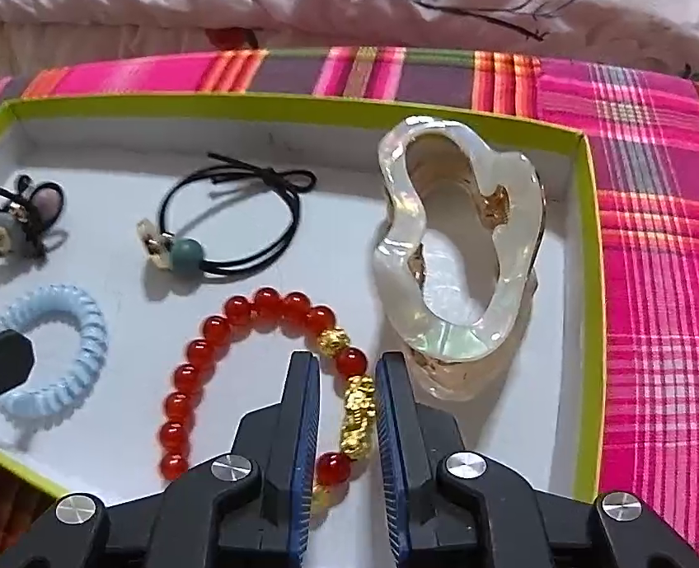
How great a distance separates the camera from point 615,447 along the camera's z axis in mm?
134

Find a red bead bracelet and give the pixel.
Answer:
[182, 406]

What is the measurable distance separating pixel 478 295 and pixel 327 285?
0.050 metres

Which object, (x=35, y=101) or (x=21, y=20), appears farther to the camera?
(x=21, y=20)

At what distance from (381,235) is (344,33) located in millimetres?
367

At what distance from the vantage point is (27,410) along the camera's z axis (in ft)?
0.491

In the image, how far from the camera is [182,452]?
5.52 inches

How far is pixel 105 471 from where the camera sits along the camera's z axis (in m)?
0.141

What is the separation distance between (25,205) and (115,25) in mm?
461

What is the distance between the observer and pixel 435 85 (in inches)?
8.91

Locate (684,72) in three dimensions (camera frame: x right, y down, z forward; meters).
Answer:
(0.338, -0.203, 0.393)

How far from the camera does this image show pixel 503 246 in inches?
5.20

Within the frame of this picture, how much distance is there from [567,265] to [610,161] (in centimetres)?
6.6

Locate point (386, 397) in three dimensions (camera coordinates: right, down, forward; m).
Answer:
(0.008, 0.023, 0.102)

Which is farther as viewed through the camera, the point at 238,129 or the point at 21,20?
the point at 21,20

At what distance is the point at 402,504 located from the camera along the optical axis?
0.247ft

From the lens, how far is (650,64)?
402 millimetres

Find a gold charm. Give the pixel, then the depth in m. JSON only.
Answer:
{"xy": [361, 398], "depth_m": 0.142}

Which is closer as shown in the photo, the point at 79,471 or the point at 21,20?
the point at 79,471
